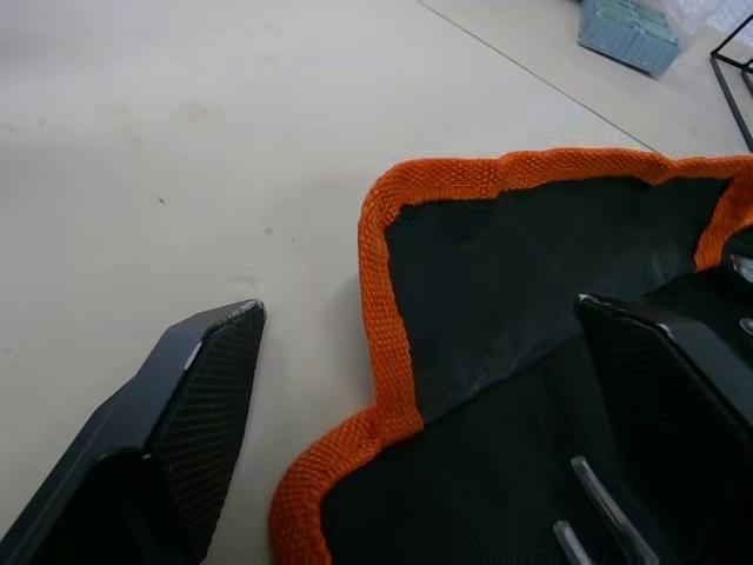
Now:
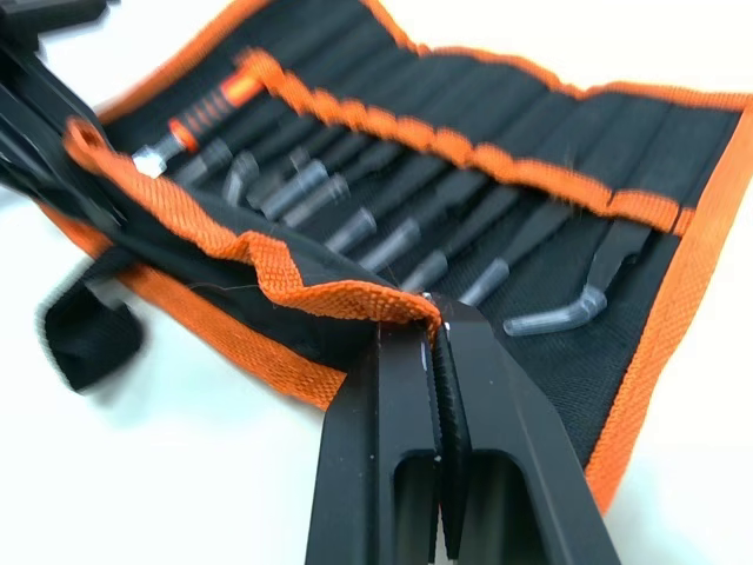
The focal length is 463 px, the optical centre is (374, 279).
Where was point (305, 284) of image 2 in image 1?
moved
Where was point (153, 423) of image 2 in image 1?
out of view
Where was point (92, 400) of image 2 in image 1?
out of view
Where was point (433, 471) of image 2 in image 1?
on the gripper
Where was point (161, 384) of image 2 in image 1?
out of view
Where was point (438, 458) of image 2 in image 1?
on the gripper
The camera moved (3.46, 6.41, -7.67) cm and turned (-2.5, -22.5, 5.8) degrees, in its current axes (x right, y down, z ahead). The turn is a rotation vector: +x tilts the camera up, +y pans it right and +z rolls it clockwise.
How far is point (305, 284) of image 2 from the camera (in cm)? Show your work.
Same point in image 1: it moved, so can't triangulate
Depth: about 8.6 cm
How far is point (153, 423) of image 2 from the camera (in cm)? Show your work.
Same point in image 1: out of view, so can't triangulate
Depth: about 10.9 cm
